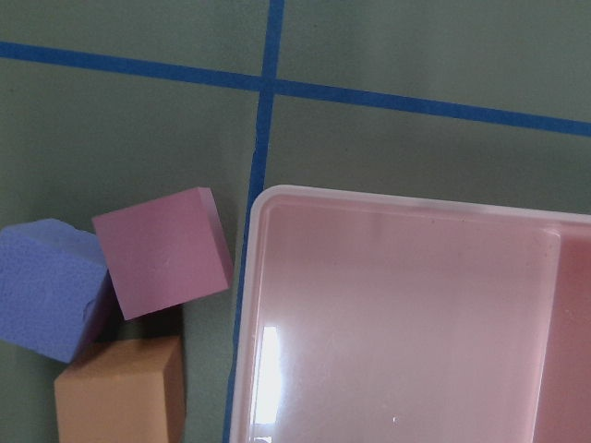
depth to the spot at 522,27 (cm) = 30.2
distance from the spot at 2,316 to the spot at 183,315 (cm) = 10.6
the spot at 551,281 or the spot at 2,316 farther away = spot at 551,281
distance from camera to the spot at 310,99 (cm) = 29.3
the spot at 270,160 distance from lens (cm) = 29.4
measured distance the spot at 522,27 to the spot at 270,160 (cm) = 20.3
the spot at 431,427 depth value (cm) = 32.0
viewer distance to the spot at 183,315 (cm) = 29.8
